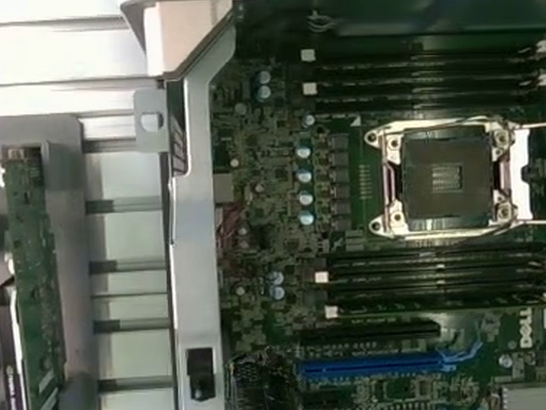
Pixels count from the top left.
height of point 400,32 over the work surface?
1.8 cm
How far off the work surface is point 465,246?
1.7 cm
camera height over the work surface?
37.5 cm
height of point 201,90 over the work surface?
15.2 cm
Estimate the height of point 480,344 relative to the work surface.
2.9 cm
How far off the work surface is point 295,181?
1.7 cm
